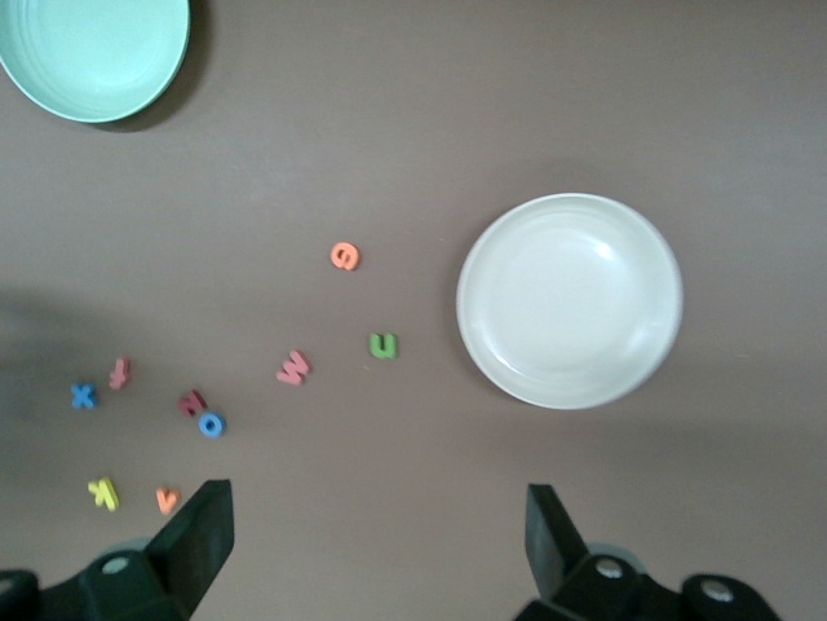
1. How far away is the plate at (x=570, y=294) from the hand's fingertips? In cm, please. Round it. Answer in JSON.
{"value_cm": 35}
